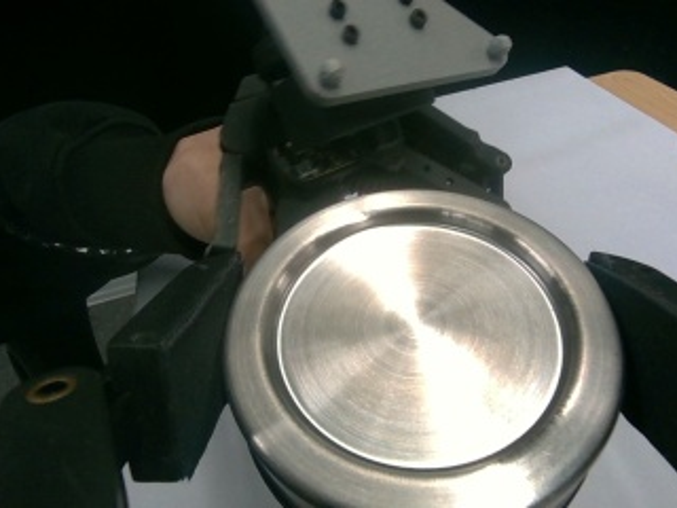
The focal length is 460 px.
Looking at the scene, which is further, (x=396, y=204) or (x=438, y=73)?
(x=438, y=73)

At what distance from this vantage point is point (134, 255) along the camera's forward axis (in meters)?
0.252

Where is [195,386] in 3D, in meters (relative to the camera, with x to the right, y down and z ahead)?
(-0.022, 0.021, 0.074)

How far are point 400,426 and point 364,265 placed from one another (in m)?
0.030

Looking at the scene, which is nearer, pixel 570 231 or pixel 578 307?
pixel 578 307

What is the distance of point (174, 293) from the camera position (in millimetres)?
80

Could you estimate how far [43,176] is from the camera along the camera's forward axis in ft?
0.783

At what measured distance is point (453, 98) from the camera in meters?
0.503

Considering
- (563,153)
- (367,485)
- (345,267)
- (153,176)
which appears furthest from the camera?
(563,153)

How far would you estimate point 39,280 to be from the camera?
0.282 metres

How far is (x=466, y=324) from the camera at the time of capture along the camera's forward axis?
7.8 centimetres

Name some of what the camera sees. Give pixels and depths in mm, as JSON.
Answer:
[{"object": "brushed silver lid", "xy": [422, 343], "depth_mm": 77}]

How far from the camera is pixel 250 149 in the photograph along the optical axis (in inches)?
5.72

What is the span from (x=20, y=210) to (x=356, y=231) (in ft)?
0.746

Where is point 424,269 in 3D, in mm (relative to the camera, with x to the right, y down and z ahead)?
(16, 3, 85)

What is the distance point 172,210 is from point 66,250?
0.069 m

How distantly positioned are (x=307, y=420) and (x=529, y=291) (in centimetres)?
4.4

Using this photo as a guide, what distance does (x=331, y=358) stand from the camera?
0.077m
